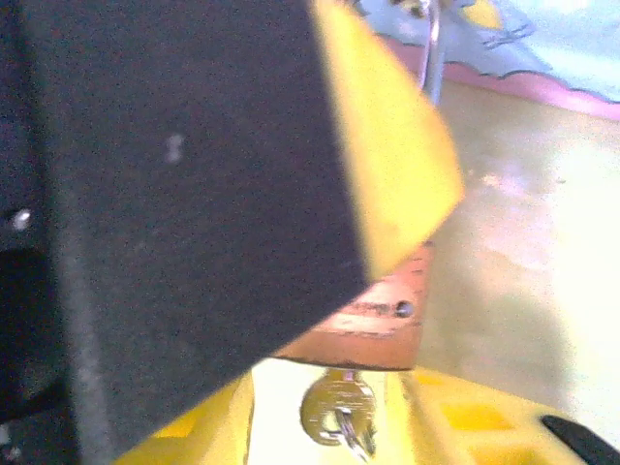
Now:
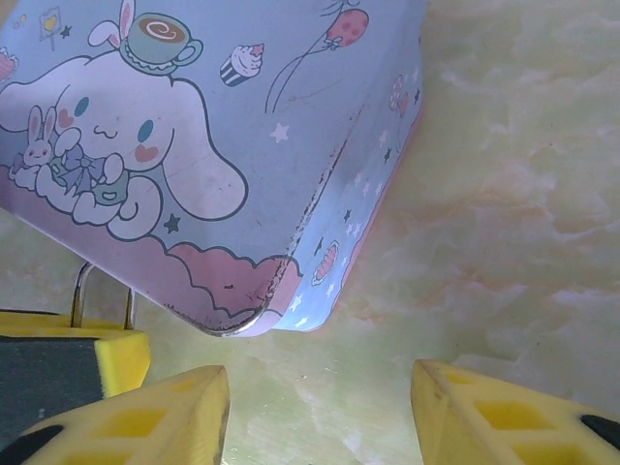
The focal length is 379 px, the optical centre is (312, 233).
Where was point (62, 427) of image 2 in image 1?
on the gripper
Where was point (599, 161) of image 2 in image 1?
out of view
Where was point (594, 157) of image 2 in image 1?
out of view
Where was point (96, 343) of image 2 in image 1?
moved
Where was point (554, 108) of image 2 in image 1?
out of view
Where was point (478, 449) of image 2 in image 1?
on the gripper
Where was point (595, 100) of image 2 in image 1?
out of view
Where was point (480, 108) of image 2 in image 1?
out of view
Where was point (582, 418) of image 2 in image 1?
on the gripper
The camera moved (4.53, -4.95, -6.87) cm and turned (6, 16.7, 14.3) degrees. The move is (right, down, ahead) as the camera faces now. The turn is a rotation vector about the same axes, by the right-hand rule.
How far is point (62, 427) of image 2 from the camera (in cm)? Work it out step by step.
Same point in image 1: it moves with the camera, so can't triangulate
Depth ≈ 6.4 cm
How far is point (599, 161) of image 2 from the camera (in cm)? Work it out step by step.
Same point in image 1: out of view, so can't triangulate
Depth ≈ 14.9 cm
